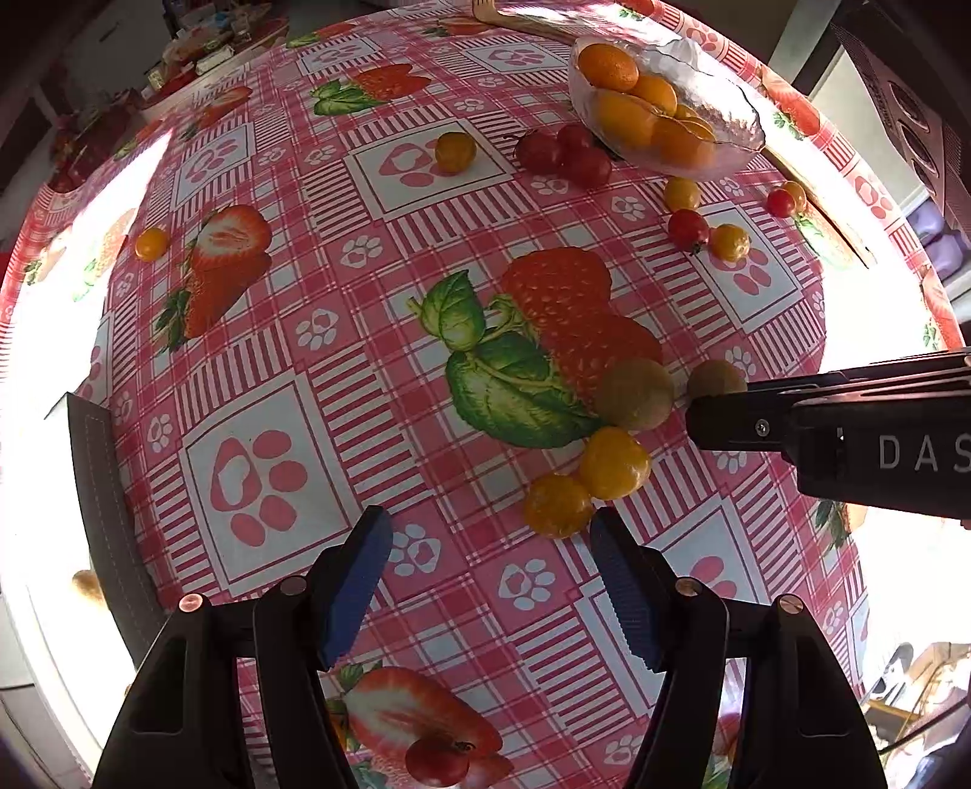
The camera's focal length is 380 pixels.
Which side of the photo is the red cherry tomato located at (689, 231) on, right or left?
Options: right | left
right
Scanning this photo from bottom to top, which do you reach first, the red cherry tomato located at (689, 231) or the round yellow fruit located at (615, 464)?
Options: the red cherry tomato | the round yellow fruit
the round yellow fruit
Rotate this image 180 degrees: would the red cherry tomato located at (689, 231) then appear lower than the round yellow fruit located at (615, 464)?
Options: no | yes
yes
